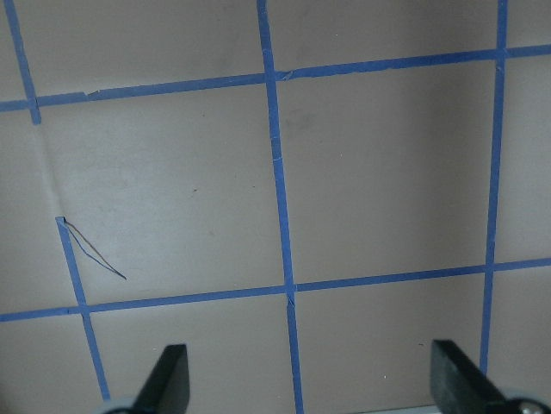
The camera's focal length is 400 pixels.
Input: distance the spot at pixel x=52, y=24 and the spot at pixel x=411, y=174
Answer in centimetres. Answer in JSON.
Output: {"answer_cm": 39.8}
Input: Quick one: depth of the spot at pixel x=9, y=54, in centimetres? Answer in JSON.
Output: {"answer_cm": 39.6}
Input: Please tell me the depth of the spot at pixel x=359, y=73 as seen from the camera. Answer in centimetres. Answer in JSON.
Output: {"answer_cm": 41.1}
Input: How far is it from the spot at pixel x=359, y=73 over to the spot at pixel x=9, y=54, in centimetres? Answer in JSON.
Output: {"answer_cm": 35.2}
